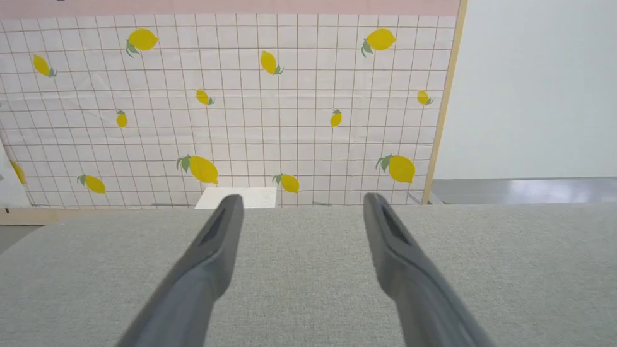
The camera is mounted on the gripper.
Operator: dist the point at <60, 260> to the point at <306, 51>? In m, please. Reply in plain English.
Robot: The direct distance between the point at <60, 260> and the point at <306, 51> works out to 0.686 m.
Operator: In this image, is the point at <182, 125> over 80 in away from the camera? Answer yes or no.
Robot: No.
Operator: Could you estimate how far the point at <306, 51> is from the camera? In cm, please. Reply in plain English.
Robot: The distance between the lens and the point at <306, 51> is 79.9 cm.
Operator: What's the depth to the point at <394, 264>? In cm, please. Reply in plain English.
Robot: Relative to the camera, the point at <394, 264> sits at a depth of 10.0 cm.
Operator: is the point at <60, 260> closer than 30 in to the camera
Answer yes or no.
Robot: Yes.
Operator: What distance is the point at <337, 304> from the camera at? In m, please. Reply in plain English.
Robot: The camera is separated from the point at <337, 304> by 0.268 m.
